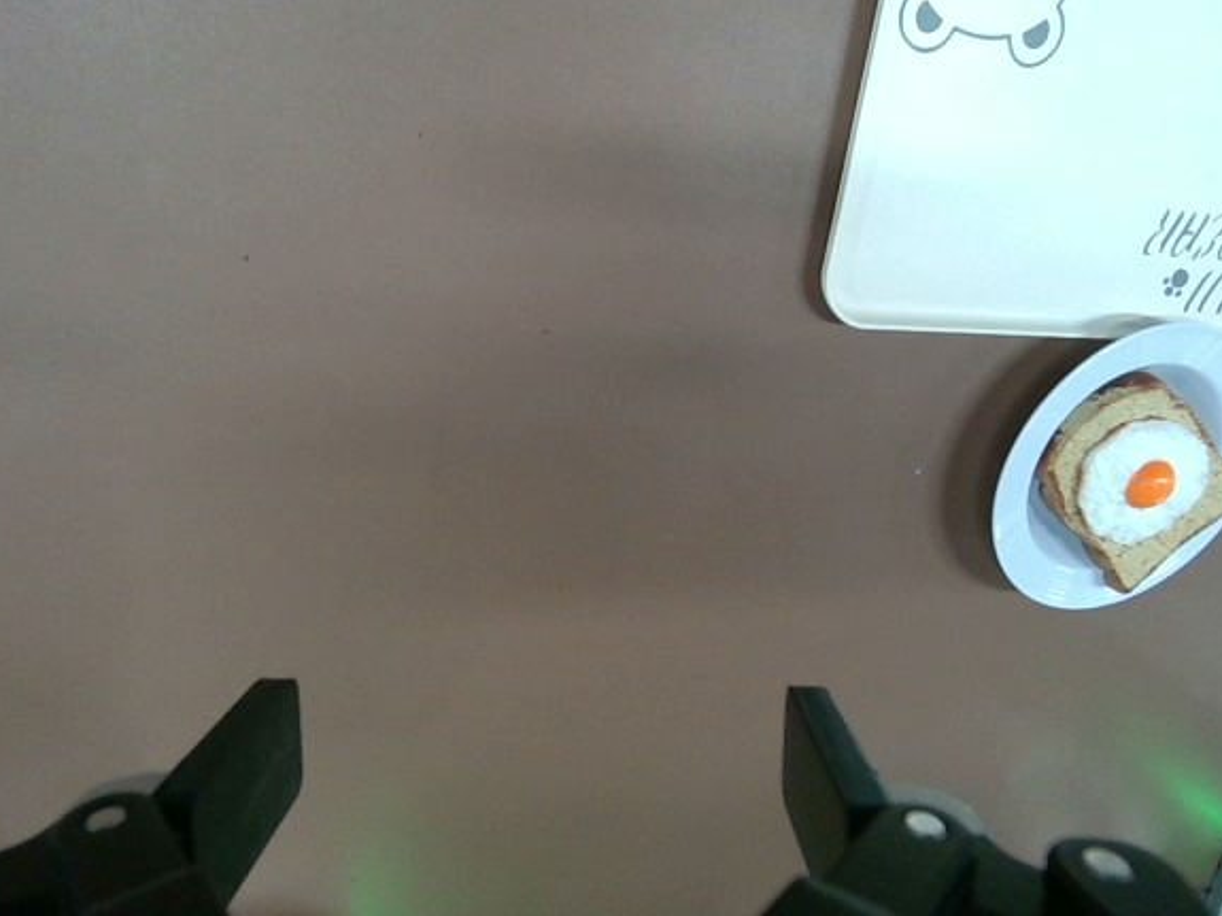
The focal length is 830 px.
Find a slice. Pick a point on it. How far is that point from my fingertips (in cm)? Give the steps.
Where the fingertips would meet: at (543, 726), depth ≈ 16.4 cm
Slice: at (1121, 411), depth ≈ 54.0 cm
Ahead = object depth - fingertip depth = 54.0 - 16.4 = 37.6 cm
Right of the fingertips ≈ 35.8 cm
Down from the fingertips ≈ -6.5 cm
Straight-line distance = √(ahead² + right² + down²) = √(37.6² + 35.8² + (-6.5)²) = 52.3 cm
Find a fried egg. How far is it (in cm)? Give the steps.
Position in the image: (1144, 475)
Edges: (1090, 529), (1189, 430)
Size in pixels = √((1189 - 1090)² + (529 - 430)²) = 140 px
Actual size ≈ 9.1 cm
Distance from the camera = focal length · actual size / size in pixels = 830 · 9.1 / 140 = 54.0 cm
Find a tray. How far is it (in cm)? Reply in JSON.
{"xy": [1059, 162], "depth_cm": 48.8}
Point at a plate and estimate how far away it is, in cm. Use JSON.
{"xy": [1206, 362], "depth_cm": 53.9}
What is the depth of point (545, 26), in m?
0.397
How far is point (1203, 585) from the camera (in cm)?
67.1
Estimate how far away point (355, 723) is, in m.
0.530
